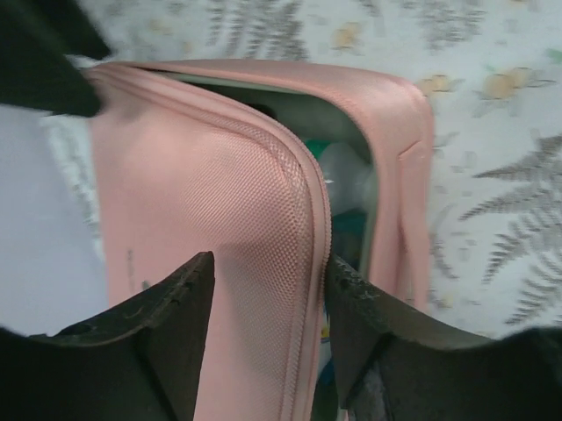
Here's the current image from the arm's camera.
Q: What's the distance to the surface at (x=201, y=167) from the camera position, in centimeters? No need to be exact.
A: About 16 cm
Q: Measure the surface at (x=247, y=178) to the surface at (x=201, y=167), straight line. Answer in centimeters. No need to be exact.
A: About 3 cm
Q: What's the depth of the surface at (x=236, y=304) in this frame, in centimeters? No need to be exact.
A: About 16 cm
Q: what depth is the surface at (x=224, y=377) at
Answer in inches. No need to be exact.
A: About 7 in
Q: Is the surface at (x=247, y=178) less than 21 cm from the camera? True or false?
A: True
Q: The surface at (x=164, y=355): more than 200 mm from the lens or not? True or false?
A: False
